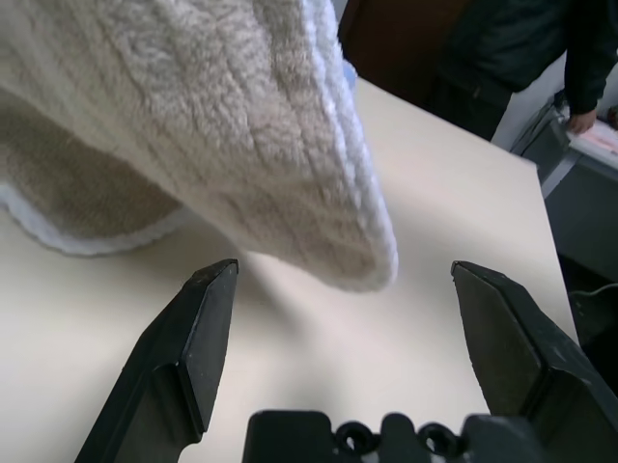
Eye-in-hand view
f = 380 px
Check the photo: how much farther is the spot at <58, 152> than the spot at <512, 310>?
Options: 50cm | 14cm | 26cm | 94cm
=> 14cm
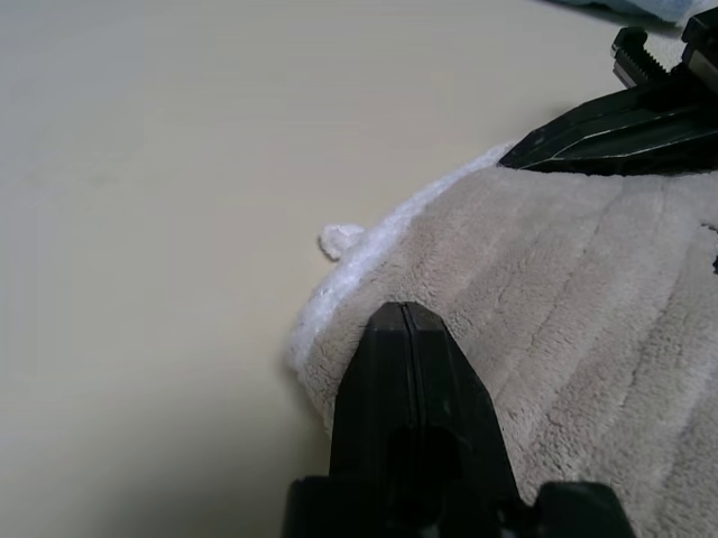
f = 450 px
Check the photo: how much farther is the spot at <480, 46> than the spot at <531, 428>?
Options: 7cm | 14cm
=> 14cm
